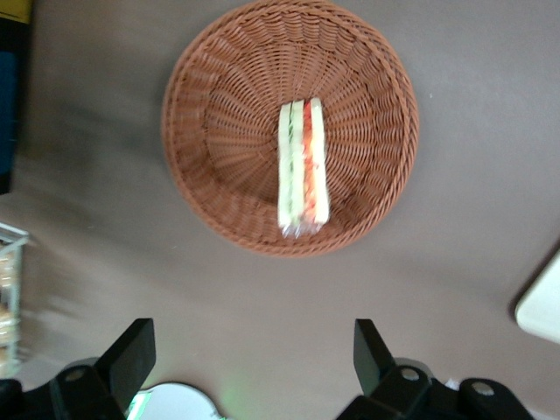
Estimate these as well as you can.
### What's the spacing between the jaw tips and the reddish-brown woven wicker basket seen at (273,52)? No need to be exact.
It measures 0.34 m.

